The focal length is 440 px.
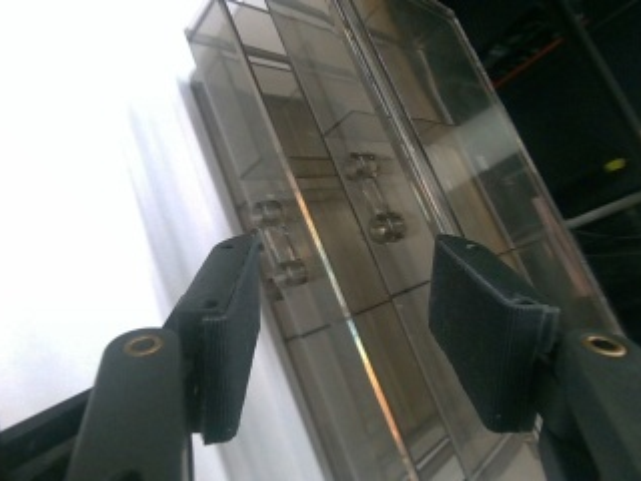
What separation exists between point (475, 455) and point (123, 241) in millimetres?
158

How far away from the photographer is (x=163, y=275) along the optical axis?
187 mm

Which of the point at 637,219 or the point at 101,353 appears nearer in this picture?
the point at 101,353

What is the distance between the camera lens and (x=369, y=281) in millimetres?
168

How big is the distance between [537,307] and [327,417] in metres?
0.15

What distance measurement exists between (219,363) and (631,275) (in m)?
1.76

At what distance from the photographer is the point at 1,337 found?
0.14 metres

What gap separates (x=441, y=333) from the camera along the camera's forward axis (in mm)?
94

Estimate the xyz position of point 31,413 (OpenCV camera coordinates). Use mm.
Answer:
(-94, 56, 136)

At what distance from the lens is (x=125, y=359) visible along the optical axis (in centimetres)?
6.0

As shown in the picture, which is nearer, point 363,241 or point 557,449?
point 557,449

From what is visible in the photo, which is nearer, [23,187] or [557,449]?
[557,449]

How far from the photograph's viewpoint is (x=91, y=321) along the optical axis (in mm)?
160

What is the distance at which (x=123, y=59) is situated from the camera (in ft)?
0.72

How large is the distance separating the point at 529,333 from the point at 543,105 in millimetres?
1605

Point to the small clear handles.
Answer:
(277, 245)

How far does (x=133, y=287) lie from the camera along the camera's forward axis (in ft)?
0.58

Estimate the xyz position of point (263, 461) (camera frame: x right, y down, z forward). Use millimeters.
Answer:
(-24, 94, 183)
